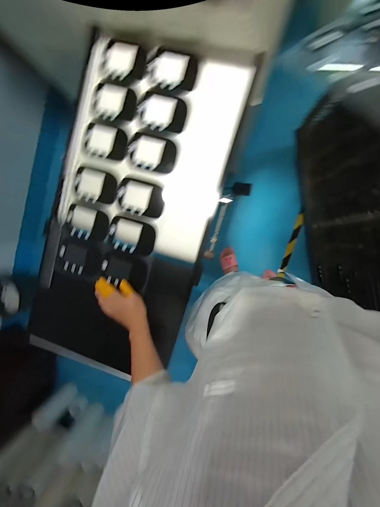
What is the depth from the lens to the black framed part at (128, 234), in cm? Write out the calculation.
Edges: (109, 230), (155, 242)
Real span across the view ~ 12.7 cm
Span in pixels = sqrt((155 - 109)**2 + (242 - 230)**2) = 48 px
Focal length ~ 200 px
Depth = focal length * real span / span in pixels = 200 * 12.7 / 48 = 52.9 cm
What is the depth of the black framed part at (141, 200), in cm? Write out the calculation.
Edges: (117, 192), (164, 203)
Real span across the view ~ 12.5 cm
Span in pixels = sqrt((164 - 117)**2 + (203 - 192)**2) = 48 px
Depth = focal length * real span / span in pixels = 200 * 12.5 / 48 = 52.1 cm
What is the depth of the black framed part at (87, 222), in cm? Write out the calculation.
Edges: (66, 218), (108, 228)
Real span across the view ~ 12.3 cm
Span in pixels = sqrt((108 - 66)**2 + (228 - 218)**2) = 43 px
Depth = focal length * real span / span in pixels = 200 * 12.3 / 43 = 57.2 cm
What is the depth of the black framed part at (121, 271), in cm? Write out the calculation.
Edges: (101, 264), (147, 278)
Real span across the view ~ 13.3 cm
Span in pixels = sqrt((147 - 101)**2 + (278 - 264)**2) = 48 px
Depth = focal length * real span / span in pixels = 200 * 13.3 / 48 = 55.4 cm
